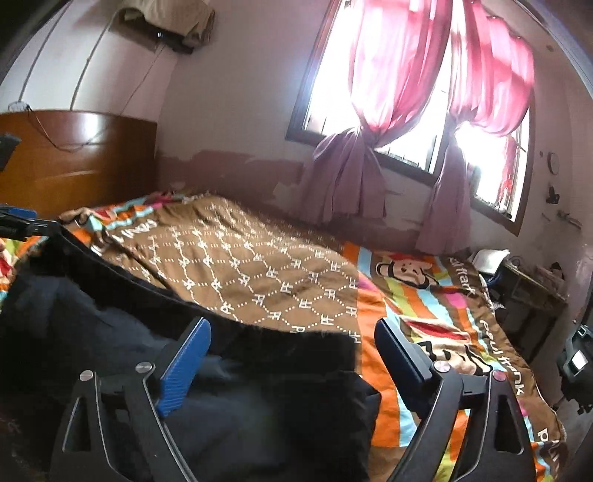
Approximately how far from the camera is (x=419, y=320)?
0.594 meters

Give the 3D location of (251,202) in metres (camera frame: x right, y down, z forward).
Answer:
(-0.231, -0.321, 1.262)

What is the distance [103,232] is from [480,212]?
1883 mm

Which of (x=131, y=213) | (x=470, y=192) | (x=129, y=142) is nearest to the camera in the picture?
(x=131, y=213)

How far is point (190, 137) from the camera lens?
3.807ft

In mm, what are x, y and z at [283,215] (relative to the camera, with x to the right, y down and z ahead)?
(-48, -231, 1204)

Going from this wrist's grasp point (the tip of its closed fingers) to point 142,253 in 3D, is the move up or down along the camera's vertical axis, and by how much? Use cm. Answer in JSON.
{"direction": "up", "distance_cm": 4.8}

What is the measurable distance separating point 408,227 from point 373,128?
58.2 cm

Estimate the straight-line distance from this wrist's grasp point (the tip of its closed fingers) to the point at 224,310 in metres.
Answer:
0.364

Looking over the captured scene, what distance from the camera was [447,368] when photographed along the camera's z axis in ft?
0.214

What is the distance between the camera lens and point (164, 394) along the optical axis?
0.057 m

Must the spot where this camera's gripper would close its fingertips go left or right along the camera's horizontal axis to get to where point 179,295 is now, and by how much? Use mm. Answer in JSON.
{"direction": "left", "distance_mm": 228}

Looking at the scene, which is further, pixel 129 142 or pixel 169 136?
pixel 169 136

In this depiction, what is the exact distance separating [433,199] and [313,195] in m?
0.687

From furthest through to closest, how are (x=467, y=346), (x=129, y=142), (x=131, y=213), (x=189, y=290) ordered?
(x=129, y=142), (x=131, y=213), (x=467, y=346), (x=189, y=290)

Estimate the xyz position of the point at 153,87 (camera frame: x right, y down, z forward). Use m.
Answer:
(-0.864, -1.069, 0.916)

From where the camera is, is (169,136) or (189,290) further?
(169,136)

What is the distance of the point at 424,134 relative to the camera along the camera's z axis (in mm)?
1043

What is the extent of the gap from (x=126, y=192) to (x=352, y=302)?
1.287 meters

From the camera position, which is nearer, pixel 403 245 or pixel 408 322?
pixel 408 322

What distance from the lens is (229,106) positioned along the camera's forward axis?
3.543 feet

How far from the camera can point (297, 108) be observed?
1.051 metres

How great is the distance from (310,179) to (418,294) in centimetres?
75.2

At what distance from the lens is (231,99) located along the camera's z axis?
1.064 m

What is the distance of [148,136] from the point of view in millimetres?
1044

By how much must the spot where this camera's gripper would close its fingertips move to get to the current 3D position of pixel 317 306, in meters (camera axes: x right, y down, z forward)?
(0.053, 0.067, 0.359)

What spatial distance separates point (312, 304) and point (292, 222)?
27.92 inches
